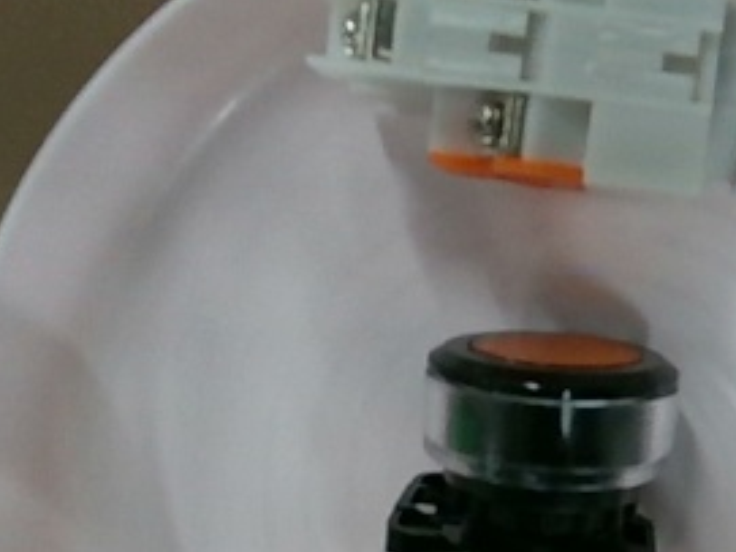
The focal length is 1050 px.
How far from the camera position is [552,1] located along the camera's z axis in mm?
122

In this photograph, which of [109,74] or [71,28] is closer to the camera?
[109,74]

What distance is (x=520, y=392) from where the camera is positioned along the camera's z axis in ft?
0.429

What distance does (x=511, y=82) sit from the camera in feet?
0.407

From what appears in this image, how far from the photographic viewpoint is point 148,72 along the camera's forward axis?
0.156 meters

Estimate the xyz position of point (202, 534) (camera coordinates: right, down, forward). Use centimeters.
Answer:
(-2.6, 4.2, 17.4)

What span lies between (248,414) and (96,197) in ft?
0.130

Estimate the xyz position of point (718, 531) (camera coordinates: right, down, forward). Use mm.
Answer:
(54, 40, 156)

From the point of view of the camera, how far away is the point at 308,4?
0.500 feet

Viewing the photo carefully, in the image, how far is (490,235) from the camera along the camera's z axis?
16.2 cm

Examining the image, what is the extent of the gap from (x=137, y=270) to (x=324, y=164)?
0.108ft

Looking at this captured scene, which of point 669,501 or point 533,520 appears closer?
point 533,520

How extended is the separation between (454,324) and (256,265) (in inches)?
1.25

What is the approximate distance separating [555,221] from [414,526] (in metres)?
0.050

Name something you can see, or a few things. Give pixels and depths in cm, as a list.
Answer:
- pale pink plate [118,333]: 17.1 cm

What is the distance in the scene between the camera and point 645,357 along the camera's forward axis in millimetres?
142

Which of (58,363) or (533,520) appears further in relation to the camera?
(58,363)

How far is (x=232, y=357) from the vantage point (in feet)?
0.561
